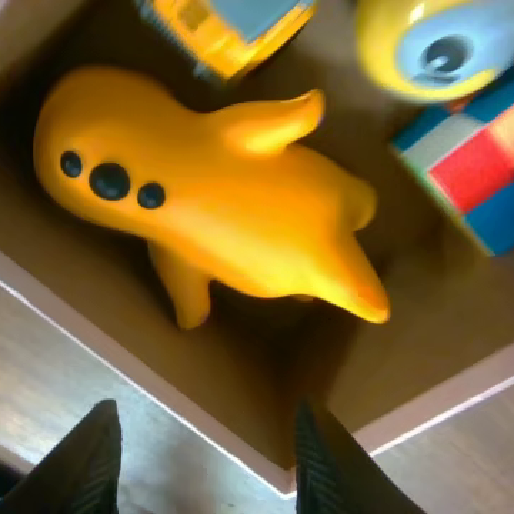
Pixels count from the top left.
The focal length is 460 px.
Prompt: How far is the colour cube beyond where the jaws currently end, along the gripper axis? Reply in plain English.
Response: Roughly 3.7 in ahead of the tips.

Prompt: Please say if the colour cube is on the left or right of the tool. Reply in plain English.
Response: Right, that's it.

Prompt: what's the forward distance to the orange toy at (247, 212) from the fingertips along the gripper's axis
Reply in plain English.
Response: Roughly 3.6 in.

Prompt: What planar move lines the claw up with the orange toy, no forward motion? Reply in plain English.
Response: The move is 0.8 in right and 0.6 in up.

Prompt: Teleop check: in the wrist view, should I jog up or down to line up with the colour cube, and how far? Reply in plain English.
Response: It's 1.4 in up.

